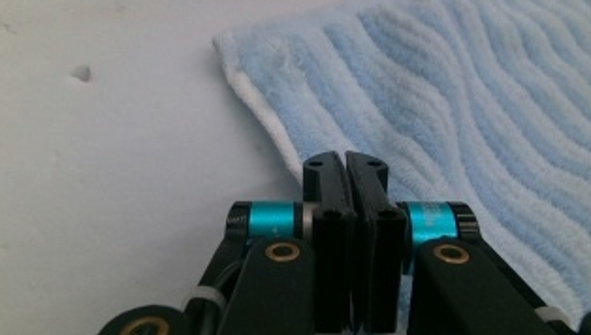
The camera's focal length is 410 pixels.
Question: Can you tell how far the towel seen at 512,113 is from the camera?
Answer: Approximately 0.158 m.

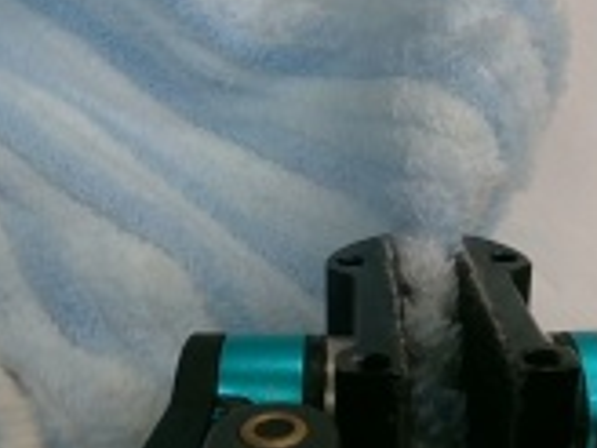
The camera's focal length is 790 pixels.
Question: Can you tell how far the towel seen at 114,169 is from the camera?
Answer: Approximately 0.126 m.

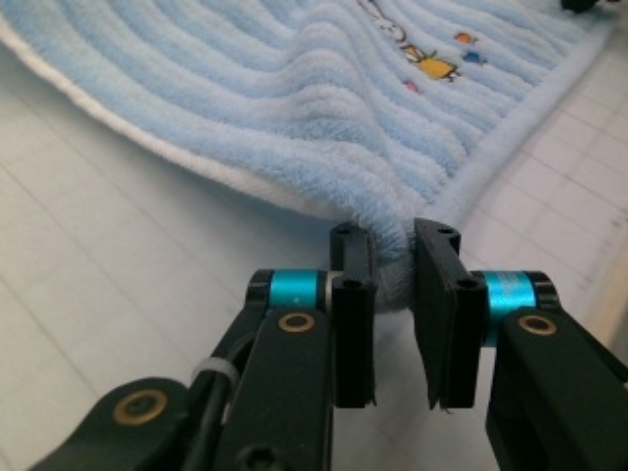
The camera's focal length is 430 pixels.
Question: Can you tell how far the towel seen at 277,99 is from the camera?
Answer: Approximately 0.162 m.

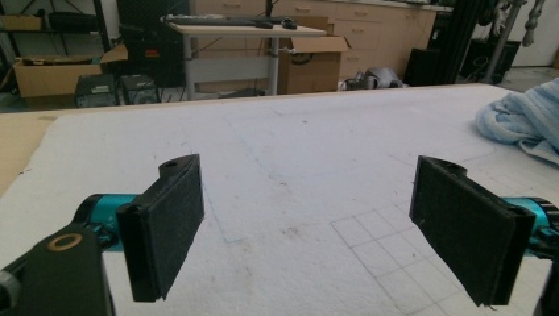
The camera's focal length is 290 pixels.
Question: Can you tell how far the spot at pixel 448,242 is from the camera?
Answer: Approximately 0.082 m.

